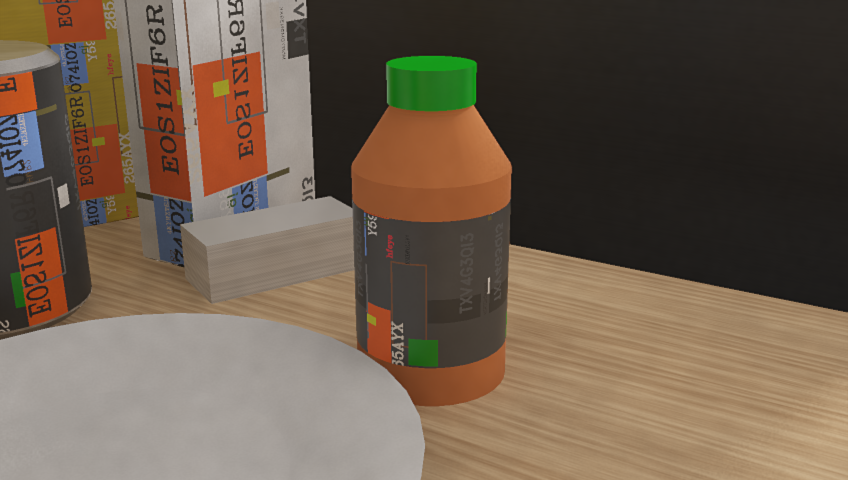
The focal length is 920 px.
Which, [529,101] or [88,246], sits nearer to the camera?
[88,246]

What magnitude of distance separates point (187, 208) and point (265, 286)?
0.05 meters

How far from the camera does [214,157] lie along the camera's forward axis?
1.419 feet

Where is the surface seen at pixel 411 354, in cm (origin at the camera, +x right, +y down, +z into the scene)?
(-0.4, 3.9, 31.5)

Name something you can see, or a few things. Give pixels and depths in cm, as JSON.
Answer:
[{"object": "block", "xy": [268, 248], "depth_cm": 41.0}]

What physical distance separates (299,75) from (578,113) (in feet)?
0.82

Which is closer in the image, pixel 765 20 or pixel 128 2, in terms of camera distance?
pixel 128 2

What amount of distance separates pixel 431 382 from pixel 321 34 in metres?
0.49

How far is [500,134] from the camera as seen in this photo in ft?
2.28

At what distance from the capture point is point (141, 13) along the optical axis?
40.5 cm

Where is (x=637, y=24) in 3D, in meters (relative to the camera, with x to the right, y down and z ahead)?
(0.142, -0.144, 0.614)

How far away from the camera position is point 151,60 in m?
0.41

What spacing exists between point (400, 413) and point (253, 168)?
0.672ft

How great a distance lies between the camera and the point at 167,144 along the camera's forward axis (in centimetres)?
42.2

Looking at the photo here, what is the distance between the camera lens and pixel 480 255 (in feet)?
1.01

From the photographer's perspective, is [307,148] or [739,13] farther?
[739,13]

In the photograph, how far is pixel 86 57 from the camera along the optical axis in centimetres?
47.2

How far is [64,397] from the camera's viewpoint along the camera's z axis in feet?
1.05
